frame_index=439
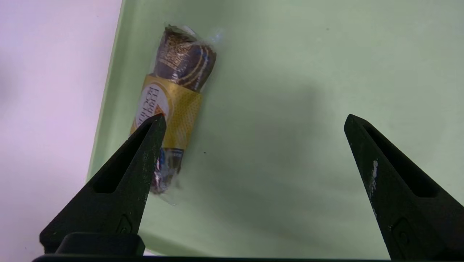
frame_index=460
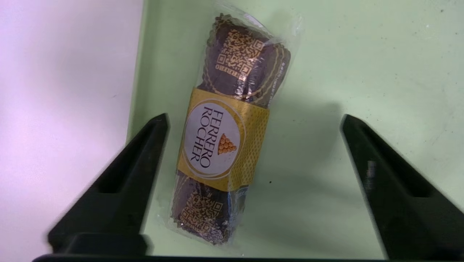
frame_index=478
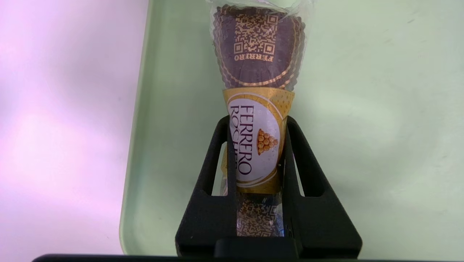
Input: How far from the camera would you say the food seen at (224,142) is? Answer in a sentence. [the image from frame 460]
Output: The distance between the camera and the food seen at (224,142) comes out to 10.6cm.
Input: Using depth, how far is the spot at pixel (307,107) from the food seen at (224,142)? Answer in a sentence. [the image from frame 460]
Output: The distance from the spot at pixel (307,107) to the food seen at (224,142) is 5.7cm.
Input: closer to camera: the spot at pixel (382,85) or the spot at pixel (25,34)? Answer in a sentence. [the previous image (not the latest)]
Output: Weighing the spot at pixel (382,85) against the spot at pixel (25,34) for camera distance, the nearer is the spot at pixel (382,85).
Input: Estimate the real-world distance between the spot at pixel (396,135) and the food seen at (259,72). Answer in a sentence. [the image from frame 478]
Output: The distance separating the spot at pixel (396,135) and the food seen at (259,72) is roughly 10.7cm.
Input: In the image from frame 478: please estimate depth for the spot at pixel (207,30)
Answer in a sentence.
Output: The spot at pixel (207,30) lies at roughly 15.0cm from the camera.
